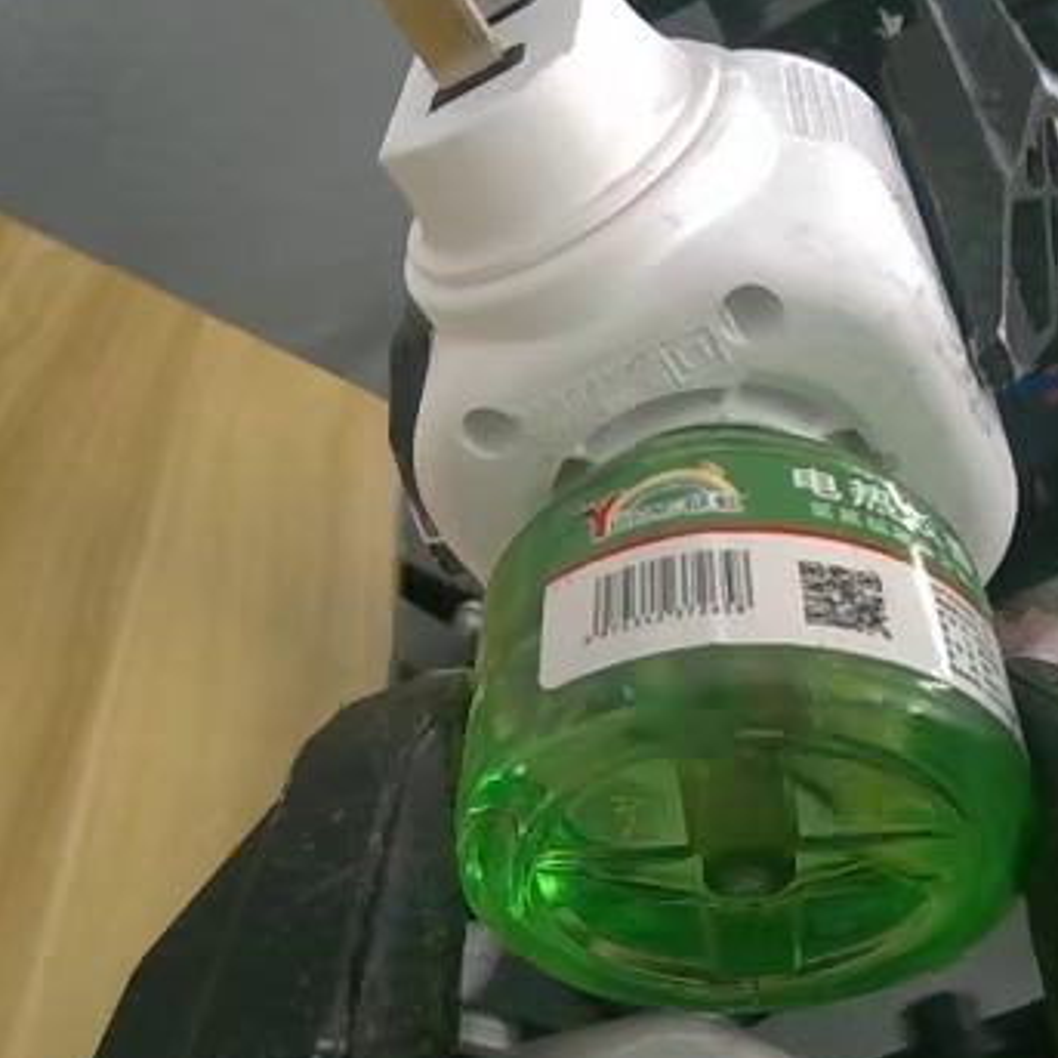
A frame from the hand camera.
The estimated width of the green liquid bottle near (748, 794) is 0.04 meters.
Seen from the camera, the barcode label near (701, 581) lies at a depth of 0.08 meters.
